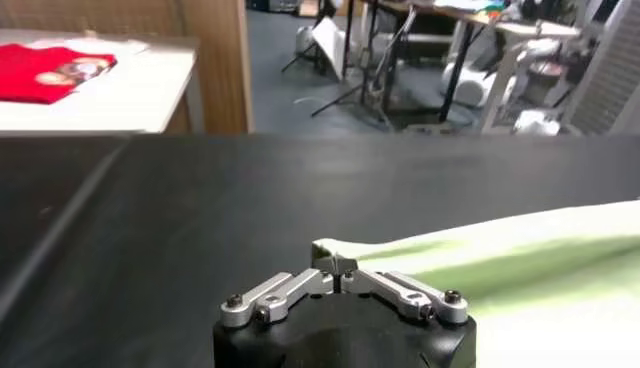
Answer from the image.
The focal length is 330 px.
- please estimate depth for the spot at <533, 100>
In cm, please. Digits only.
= 292.0
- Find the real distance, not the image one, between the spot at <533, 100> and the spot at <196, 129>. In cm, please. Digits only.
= 302.8
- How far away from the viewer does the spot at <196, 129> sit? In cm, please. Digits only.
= 104.1
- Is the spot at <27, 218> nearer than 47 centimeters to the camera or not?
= Yep.
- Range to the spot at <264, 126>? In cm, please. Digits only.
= 224.1
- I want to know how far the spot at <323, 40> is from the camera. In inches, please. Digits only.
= 113.6
